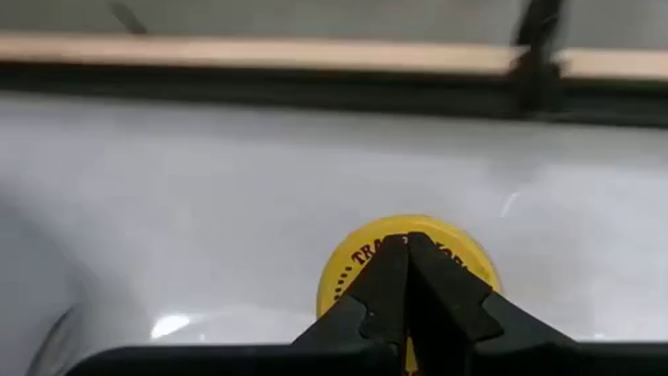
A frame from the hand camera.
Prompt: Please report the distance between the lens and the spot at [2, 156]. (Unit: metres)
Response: Looks like 0.276 m.

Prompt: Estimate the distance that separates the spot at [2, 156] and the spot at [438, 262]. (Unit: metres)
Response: About 0.294 m, straight-line.

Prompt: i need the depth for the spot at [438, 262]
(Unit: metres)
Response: Close to 0.087 m.

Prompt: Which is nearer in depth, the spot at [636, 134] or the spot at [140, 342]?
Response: The nearer one is the spot at [636, 134].

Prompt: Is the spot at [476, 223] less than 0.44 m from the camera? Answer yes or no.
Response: yes

